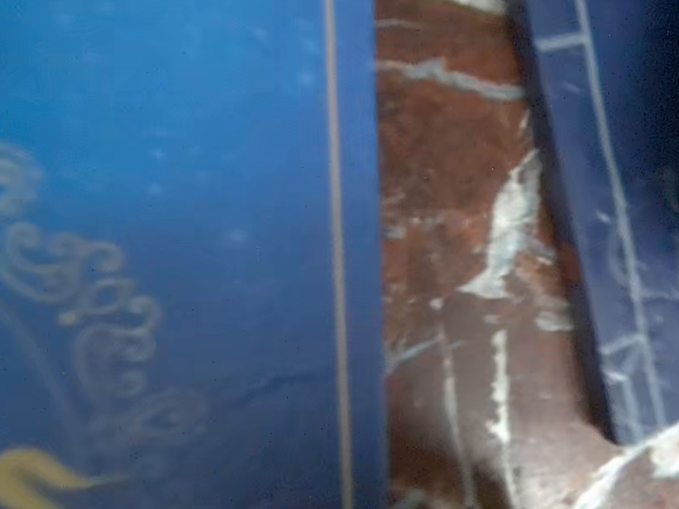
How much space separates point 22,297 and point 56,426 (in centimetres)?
1.7

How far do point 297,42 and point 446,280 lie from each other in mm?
42

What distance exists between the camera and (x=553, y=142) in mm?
89

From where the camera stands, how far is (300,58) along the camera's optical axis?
0.090 m

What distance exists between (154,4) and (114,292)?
0.125 ft

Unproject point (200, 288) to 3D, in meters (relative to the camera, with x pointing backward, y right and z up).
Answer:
(-0.087, -0.018, -0.005)

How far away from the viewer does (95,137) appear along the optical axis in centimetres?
8.6

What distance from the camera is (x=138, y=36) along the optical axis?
3.56 inches

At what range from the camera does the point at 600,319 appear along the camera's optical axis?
9.0 centimetres

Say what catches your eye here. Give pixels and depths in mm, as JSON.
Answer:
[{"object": "Little Prince book", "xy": [61, 205], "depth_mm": 86}, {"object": "dark navy book", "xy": [629, 162], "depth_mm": 88}]

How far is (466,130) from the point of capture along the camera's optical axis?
9.3 cm

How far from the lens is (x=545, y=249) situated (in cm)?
9.5

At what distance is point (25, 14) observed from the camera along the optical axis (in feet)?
0.295

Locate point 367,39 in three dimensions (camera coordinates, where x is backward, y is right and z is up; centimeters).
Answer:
(-9.1, 0.5, 3.2)

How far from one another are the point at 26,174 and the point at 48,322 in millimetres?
18
